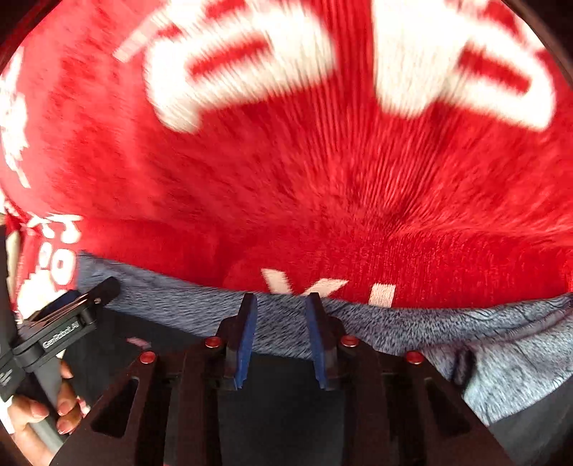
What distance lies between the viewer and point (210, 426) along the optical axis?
4.2cm

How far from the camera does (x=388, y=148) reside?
70mm

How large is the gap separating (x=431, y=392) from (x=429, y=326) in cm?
5.0

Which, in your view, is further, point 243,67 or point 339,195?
point 339,195

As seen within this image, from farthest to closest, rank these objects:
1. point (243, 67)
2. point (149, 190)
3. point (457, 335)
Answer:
1. point (149, 190)
2. point (457, 335)
3. point (243, 67)

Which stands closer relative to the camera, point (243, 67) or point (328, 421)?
point (243, 67)

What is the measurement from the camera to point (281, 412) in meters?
0.106

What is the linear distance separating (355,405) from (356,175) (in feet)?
0.284

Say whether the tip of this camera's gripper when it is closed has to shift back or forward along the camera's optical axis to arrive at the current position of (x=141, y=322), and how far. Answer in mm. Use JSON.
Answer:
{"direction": "forward", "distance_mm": 32}

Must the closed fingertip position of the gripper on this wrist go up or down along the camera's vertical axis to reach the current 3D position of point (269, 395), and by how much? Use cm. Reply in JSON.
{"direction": "down", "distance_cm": 5.8}

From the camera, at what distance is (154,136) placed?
0.089m

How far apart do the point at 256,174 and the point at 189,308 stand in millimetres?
112

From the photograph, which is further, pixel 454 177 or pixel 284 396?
pixel 284 396

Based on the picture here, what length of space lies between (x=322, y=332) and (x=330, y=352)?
1.2cm

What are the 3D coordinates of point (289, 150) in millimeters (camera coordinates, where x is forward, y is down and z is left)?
(85, -38, -3)

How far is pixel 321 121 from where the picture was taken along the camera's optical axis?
6.8 cm

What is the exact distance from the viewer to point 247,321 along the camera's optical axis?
0.091 meters

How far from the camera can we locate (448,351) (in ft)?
0.265

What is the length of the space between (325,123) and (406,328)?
10.4 cm

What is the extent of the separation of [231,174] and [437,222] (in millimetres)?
113

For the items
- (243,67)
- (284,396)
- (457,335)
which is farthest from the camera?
(284,396)

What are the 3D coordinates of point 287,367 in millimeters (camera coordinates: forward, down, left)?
(114, 73, -4)

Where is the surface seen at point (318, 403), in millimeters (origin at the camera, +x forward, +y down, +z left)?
(101, 93, -22)

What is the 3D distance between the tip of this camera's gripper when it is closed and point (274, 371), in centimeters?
4.3

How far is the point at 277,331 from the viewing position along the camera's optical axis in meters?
0.121

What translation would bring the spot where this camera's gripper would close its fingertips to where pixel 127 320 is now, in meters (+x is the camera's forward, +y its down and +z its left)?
(0.035, 0.038, 0.149)

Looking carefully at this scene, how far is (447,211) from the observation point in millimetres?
87
